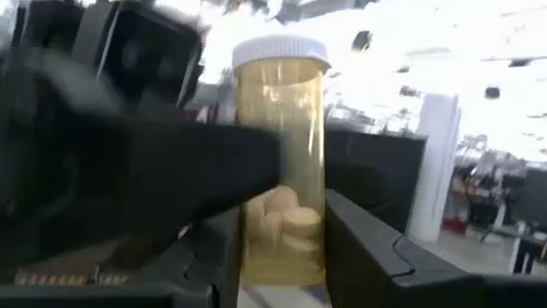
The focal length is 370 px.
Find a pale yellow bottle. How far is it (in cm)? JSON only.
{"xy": [280, 61], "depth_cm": 9.5}
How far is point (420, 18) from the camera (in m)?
3.91
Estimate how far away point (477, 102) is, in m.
4.03
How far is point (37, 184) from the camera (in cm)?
10.5
